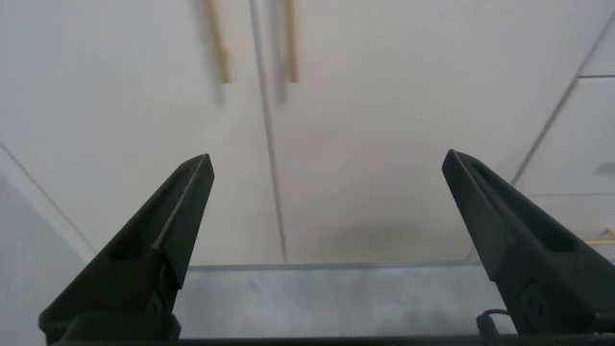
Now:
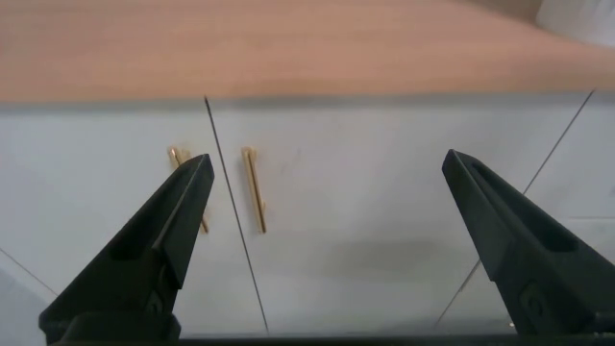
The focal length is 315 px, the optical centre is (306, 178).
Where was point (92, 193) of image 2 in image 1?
[93, 27]
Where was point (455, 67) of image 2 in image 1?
out of view
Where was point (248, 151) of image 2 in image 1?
out of view
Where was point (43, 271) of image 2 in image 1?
[35, 169]
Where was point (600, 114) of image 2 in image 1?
out of view
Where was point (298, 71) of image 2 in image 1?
out of view
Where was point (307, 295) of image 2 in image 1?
[333, 211]
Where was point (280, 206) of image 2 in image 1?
[315, 50]
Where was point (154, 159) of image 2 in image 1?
out of view
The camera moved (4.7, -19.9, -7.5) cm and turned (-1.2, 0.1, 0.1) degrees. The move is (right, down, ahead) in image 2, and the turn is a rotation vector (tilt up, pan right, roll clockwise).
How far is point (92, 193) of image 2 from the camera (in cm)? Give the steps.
Match in image 1: (93, 27)
Lens distortion: small
With the camera's turn undone = (93, 27) rotated by (1.2, -0.1, -0.1) degrees = (90, 19)
Shift in y = 19 − 193 = -174 px
Pixels from centre = 19 − 178 = -159 px
Depth = (focal length × move down − pixels from centre × move ahead) ÷ shift = (315 × (-19.9) − (-159) × (-7.5)) ÷ (-174) = (-6268.5 − 1192.5) ÷ (-174) = -7461 ÷ (-174) = 42.9 cm
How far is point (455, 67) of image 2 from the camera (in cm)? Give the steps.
Match in image 1: out of view, so can't triangulate
Depth by eye ≈ 30.3 cm
